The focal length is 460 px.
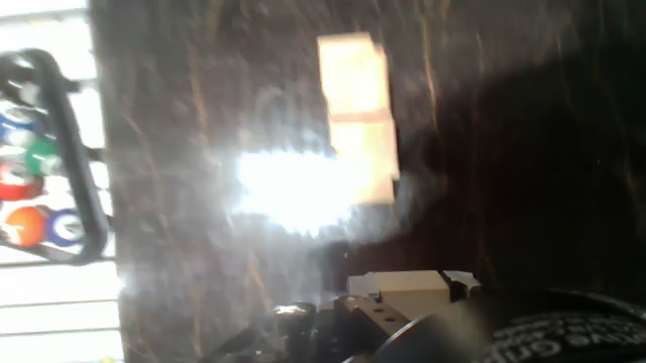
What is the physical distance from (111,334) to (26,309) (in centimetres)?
6.0

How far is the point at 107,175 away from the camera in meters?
0.30

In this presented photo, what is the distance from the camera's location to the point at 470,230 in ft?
0.94

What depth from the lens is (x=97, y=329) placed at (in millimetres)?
301

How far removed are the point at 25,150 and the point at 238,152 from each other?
130 millimetres

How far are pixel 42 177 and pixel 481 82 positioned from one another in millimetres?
285

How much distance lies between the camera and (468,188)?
286 millimetres

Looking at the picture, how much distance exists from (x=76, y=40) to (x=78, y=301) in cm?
17.0

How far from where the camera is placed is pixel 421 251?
0.948ft

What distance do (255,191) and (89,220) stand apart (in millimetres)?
107

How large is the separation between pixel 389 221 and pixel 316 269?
0.06 metres

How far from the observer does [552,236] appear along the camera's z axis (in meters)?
0.28

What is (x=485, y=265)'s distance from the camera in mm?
287

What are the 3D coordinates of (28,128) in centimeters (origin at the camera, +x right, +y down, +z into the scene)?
(-18.7, -3.5, 28.5)

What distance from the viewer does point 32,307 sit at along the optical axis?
304 mm

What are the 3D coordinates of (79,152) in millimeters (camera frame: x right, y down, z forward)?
(-160, -20, 294)

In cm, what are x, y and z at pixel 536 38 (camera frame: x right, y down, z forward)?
(12.6, -8.9, 28.1)

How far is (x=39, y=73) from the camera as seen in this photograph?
0.941 feet
